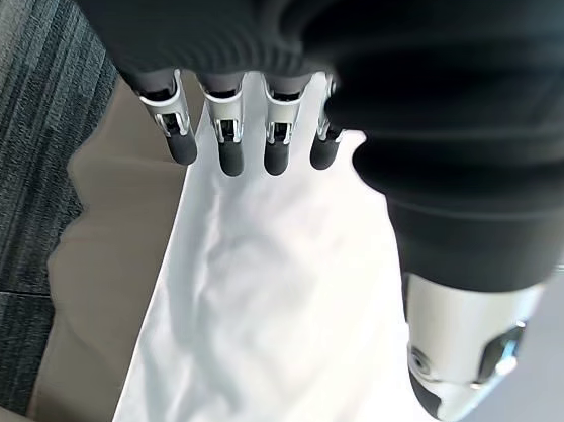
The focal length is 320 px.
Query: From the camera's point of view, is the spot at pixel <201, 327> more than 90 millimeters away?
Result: Yes
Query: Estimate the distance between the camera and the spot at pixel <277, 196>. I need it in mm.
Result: 248
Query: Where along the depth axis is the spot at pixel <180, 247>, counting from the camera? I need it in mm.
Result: 240
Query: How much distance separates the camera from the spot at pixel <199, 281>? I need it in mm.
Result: 230
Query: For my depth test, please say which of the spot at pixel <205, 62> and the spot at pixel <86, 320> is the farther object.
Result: spot at pixel <86, 320>
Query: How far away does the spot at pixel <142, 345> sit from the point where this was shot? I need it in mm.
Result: 204
